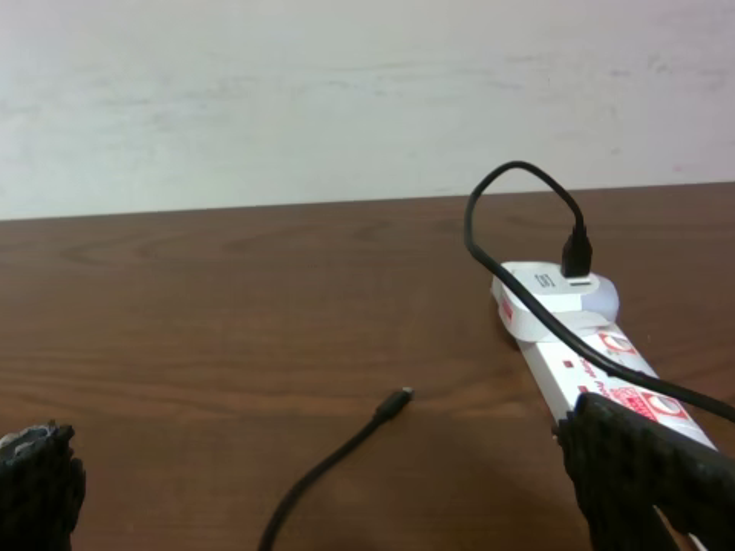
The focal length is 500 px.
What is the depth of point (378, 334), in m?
0.383
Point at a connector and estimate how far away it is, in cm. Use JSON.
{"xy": [578, 251], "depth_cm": 31.6}
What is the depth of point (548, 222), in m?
0.514
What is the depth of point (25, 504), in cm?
8.0
